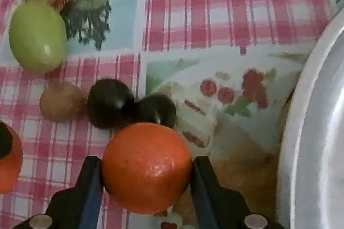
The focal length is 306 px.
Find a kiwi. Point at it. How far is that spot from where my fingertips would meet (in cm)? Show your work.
Where the fingertips would meet: pixel (146, 170), depth ≈ 12.9 cm
Kiwi: pixel (61, 101), depth ≈ 17.1 cm
Ahead = object depth - fingertip depth = 17.1 - 12.9 = 4.2 cm
Right of the fingertips ≈ -4.8 cm
Down from the fingertips ≈ -2.8 cm
Distance = sqrt(ahead^2 + right^2 + down^2) = sqrt(4.2^2 + (-4.8)^2 + (-2.8)^2) = 7.0 cm
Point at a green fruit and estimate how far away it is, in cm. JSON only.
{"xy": [37, 36], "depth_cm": 17.7}
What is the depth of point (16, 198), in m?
0.179
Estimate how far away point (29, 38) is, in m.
0.177
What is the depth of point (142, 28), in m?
0.194
